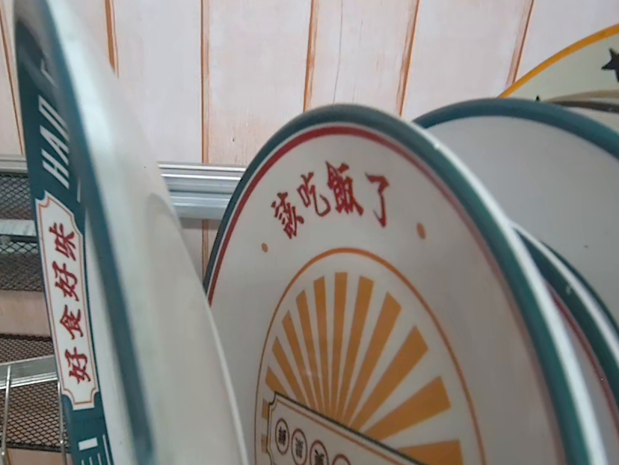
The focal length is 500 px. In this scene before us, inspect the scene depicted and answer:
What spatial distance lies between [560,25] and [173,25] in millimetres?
266

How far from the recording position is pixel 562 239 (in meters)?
0.132

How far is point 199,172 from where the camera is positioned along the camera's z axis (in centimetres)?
38.4

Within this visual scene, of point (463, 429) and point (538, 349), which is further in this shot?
point (463, 429)

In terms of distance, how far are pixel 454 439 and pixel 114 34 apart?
35.0 cm

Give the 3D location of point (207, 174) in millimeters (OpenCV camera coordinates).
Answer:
(-80, -40, 382)

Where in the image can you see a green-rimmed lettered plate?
(158, 405)

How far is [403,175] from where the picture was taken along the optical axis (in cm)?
11.7

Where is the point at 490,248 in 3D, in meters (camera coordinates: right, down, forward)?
(0.030, 0.003, 0.090)

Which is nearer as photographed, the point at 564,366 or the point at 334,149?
the point at 564,366

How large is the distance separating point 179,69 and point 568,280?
1.047 ft

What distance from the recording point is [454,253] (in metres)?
0.103

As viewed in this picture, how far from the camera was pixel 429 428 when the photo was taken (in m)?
0.118

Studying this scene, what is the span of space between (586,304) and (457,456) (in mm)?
42

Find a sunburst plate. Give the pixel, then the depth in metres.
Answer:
[361,453], 0.142 metres

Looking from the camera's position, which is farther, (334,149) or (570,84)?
(570,84)

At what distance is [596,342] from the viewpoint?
111mm

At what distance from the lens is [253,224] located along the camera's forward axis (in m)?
0.194

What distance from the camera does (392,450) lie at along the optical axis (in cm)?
13.1
